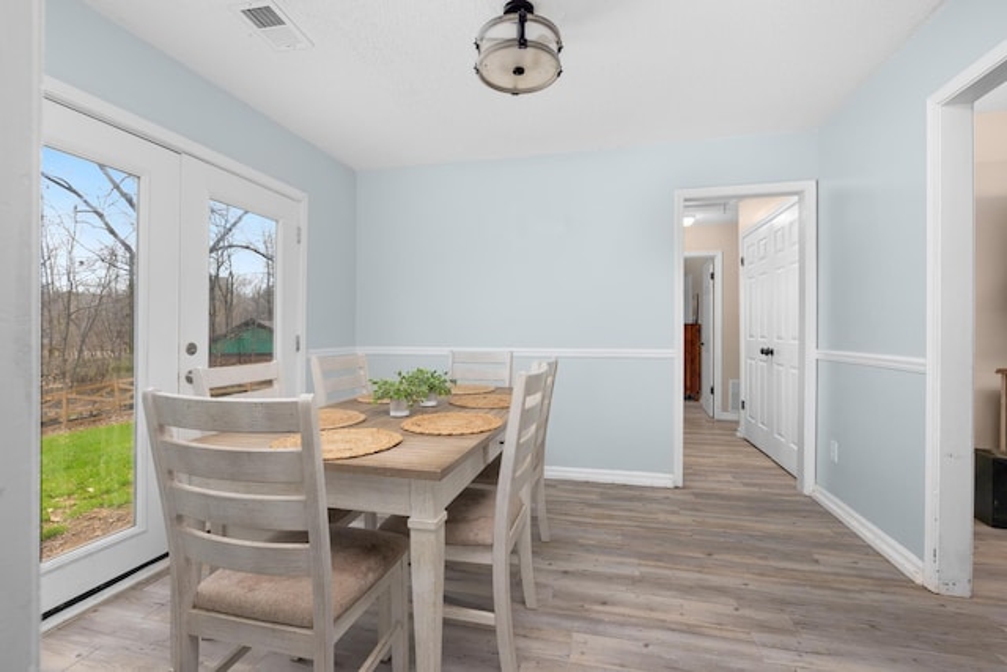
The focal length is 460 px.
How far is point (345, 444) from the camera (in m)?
1.36
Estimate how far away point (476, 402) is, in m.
2.11
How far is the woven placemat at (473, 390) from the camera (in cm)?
243.7
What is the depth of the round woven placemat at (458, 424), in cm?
161.2
